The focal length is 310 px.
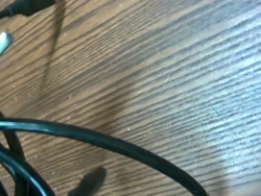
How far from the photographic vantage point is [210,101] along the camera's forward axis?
161 mm

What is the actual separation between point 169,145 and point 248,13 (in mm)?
73

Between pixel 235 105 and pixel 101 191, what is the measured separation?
0.09 meters

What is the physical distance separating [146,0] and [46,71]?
0.08 m

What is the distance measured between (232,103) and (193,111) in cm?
1.8

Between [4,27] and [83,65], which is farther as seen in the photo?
[4,27]

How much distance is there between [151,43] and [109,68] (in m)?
0.03

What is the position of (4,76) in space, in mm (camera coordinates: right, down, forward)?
(-93, -16, 222)

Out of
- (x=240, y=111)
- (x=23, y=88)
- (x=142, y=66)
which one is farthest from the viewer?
(x=23, y=88)

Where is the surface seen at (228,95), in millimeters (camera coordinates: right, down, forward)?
(46, -1, 158)

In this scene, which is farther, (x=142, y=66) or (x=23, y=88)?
(x=23, y=88)

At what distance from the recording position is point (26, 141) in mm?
206

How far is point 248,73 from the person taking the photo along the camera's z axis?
15.6 cm

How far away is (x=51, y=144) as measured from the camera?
197 mm

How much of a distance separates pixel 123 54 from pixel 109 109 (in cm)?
3.2

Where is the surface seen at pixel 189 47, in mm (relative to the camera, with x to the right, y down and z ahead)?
(29, -25, 169)

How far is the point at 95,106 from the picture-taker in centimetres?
18.7

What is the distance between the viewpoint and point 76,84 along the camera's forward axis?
0.640ft

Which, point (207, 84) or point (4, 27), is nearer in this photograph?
point (207, 84)

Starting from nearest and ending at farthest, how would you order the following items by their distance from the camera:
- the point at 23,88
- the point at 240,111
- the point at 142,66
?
the point at 240,111 → the point at 142,66 → the point at 23,88

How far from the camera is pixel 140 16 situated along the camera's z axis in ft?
0.60

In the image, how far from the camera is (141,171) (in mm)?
170

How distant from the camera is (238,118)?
0.507ft
